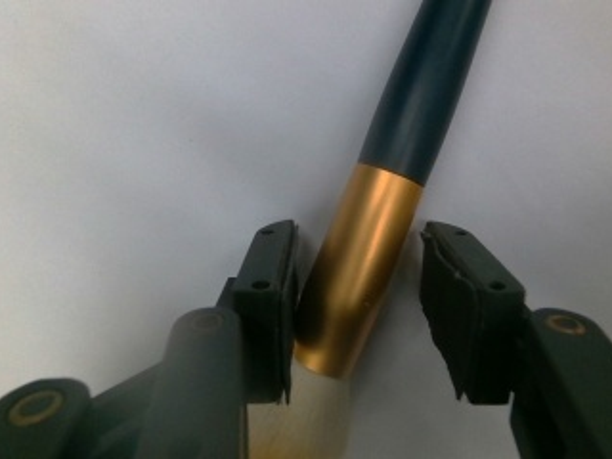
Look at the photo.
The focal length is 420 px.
- Distance of the spot at pixel column 196, row 109 from the lens (centimetres)? Digits only.
= 10.4
- Looking at this photo, what's the depth of the spot at pixel column 343, row 243 (centimetres)? Digits only.
= 9.0
- Next: depth of the spot at pixel column 125, row 327 minus depth of the spot at pixel column 270, row 387. Give it in centimetres. Digits only.
= 4.3
